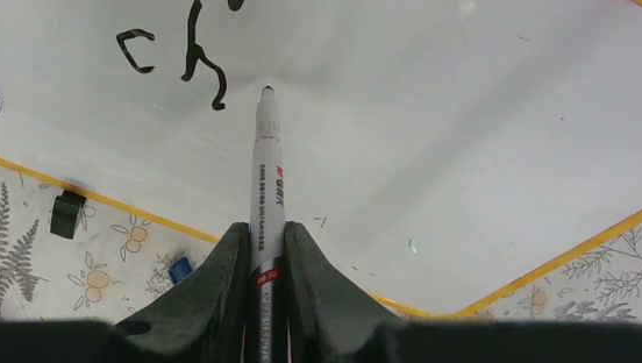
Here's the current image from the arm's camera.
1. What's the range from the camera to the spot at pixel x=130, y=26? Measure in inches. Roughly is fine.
7in
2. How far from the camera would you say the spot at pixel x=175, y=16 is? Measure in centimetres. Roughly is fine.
17cm
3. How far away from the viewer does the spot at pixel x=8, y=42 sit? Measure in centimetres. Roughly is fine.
19cm
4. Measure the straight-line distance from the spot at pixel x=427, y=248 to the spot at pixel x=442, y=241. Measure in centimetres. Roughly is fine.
1cm
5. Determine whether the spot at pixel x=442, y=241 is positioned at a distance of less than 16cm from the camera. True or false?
False
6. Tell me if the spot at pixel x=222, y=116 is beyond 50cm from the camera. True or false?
False
